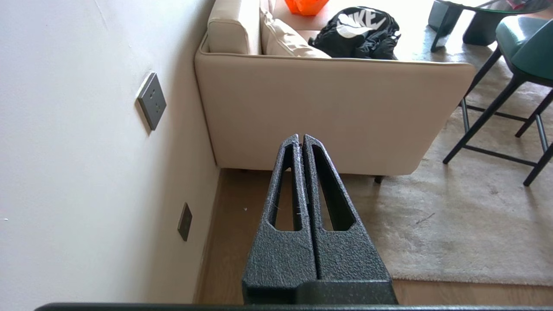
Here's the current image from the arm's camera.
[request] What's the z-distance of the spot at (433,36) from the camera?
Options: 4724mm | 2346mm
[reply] 2346mm
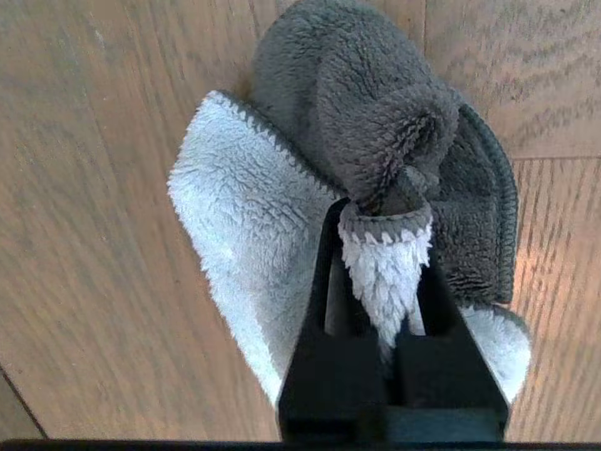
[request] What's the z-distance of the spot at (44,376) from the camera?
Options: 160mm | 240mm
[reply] 240mm
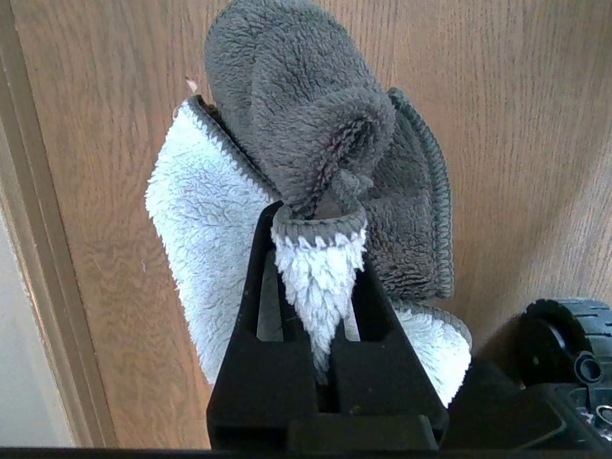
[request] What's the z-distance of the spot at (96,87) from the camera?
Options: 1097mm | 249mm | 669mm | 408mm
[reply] 408mm
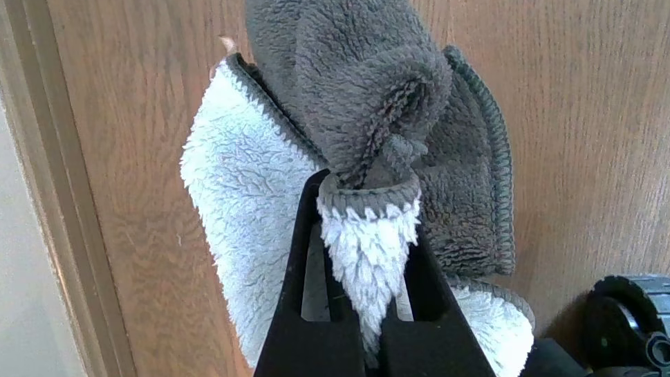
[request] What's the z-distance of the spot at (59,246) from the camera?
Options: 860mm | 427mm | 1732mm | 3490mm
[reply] 427mm
